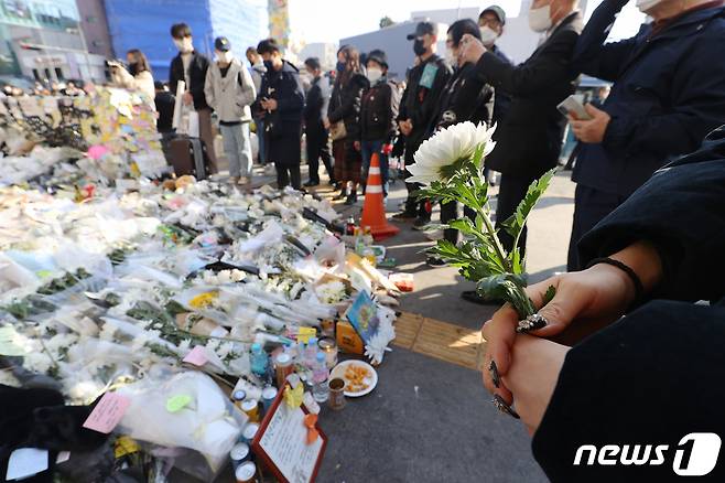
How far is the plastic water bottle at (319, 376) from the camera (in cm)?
211.1
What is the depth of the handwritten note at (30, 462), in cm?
139.0
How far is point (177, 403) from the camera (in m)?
1.646
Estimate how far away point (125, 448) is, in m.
1.579
